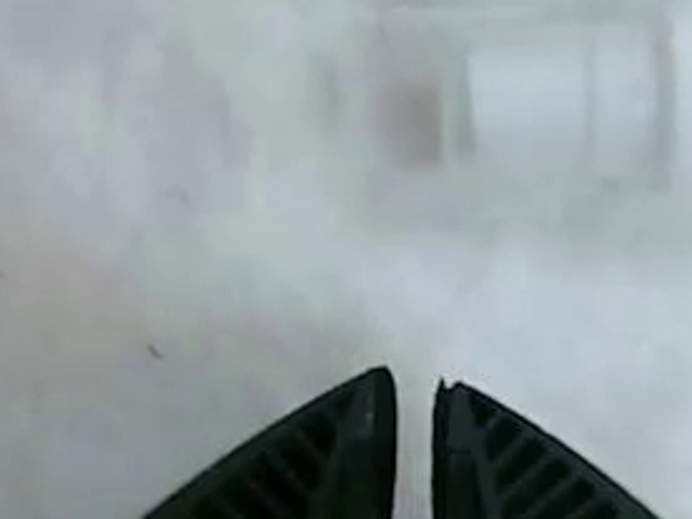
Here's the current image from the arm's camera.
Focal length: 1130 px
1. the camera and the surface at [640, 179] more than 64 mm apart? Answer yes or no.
Yes.
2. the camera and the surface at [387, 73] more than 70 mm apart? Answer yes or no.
Yes.
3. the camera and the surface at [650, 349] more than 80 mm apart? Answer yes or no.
Yes.
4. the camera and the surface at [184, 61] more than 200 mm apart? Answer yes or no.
No.
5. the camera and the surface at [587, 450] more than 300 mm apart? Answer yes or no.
No.
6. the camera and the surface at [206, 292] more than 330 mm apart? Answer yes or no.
No.
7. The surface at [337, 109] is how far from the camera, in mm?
145 mm.
